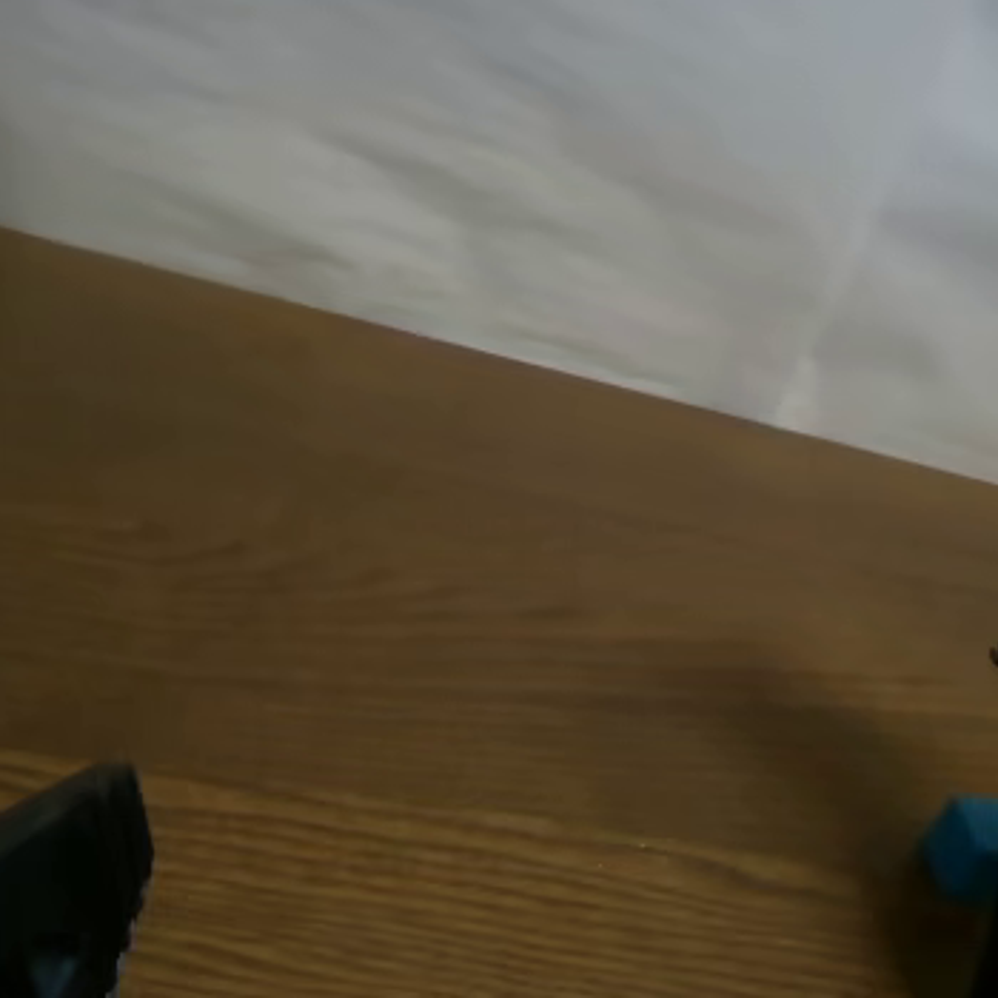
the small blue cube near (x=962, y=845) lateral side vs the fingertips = Right
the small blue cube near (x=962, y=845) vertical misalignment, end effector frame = 0.196 metres down
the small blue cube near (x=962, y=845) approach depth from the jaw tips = 0.182 metres
